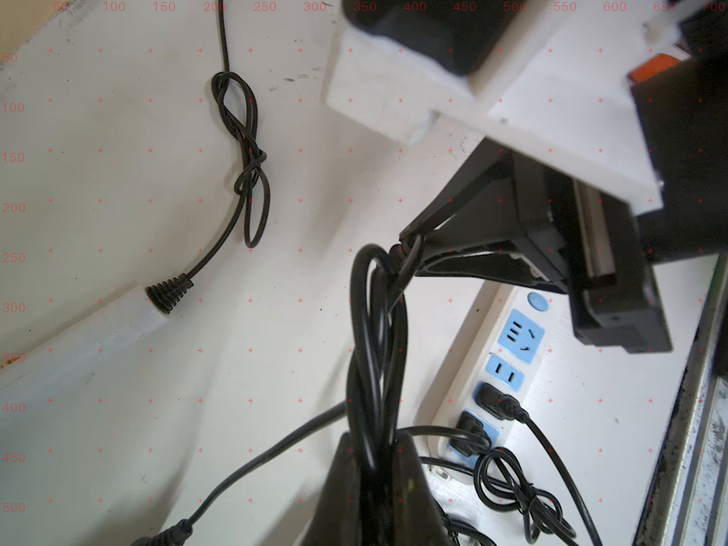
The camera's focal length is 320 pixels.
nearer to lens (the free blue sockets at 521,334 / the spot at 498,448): the spot at 498,448
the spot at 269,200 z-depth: 29.2 cm
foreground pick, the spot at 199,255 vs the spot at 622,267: the spot at 622,267
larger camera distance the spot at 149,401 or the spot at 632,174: the spot at 149,401
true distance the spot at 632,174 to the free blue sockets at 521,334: 21.7 cm
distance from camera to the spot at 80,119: 29.6 cm
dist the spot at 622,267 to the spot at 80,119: 41.2 cm
